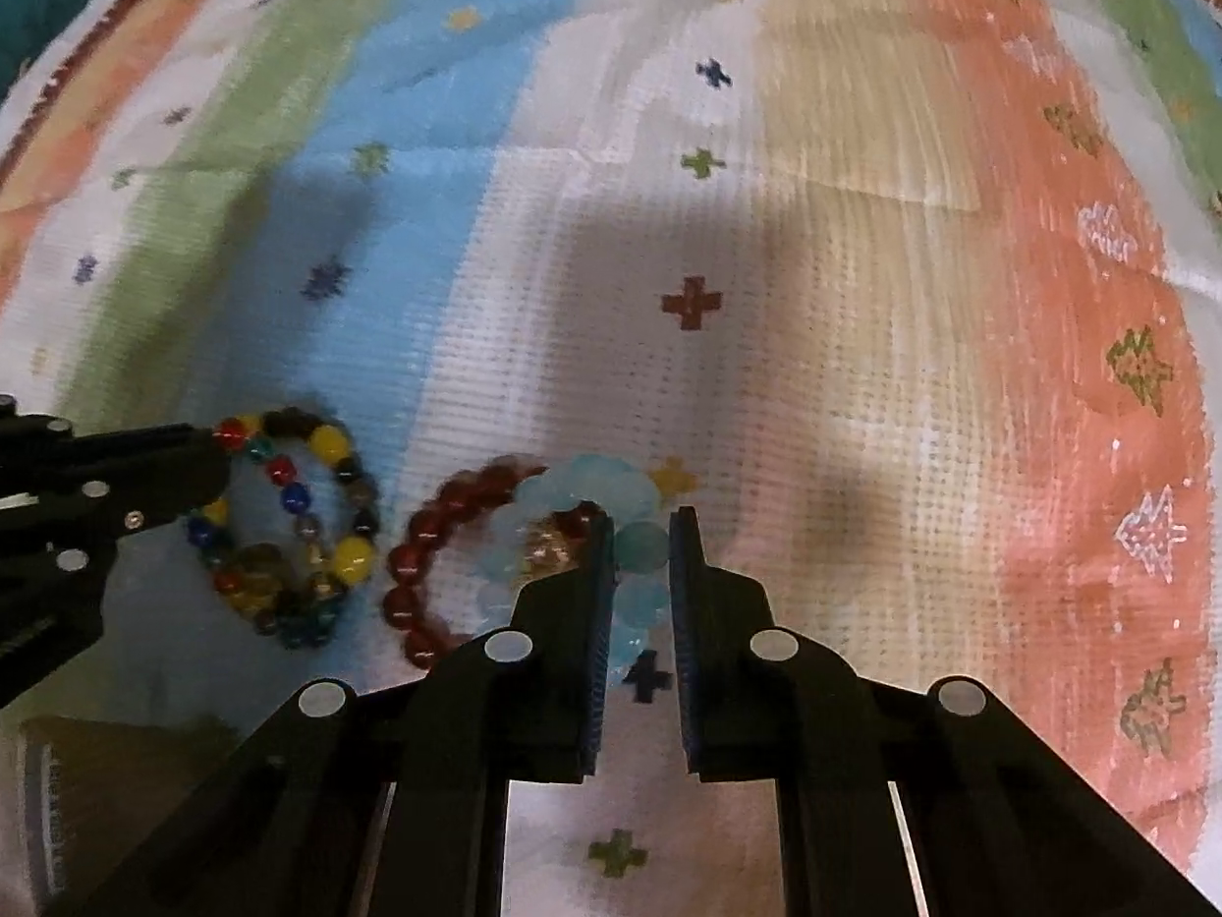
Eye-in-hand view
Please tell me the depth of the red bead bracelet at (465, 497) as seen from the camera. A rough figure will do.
Somewhere near 0.17 metres.
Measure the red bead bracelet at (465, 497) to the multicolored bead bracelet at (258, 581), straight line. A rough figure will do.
Best guess: 0.08 metres.
